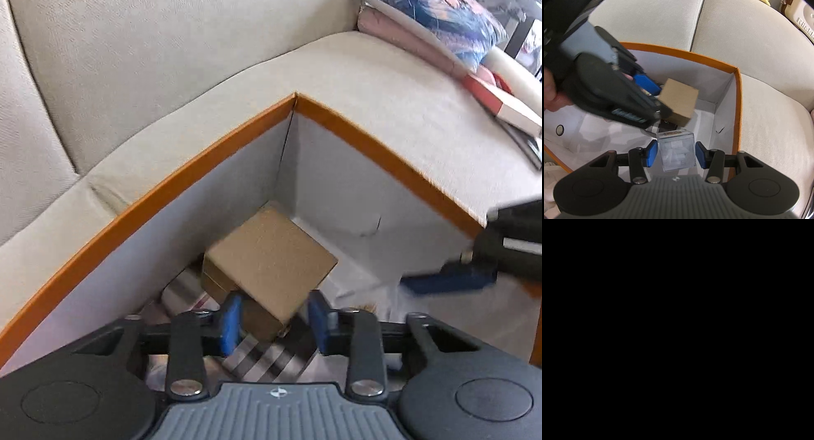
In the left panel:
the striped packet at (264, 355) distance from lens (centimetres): 18.4
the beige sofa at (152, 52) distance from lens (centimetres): 31.4
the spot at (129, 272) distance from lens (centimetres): 15.2
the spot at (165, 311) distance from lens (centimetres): 18.8
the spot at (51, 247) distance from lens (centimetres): 22.7
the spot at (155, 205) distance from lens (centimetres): 14.1
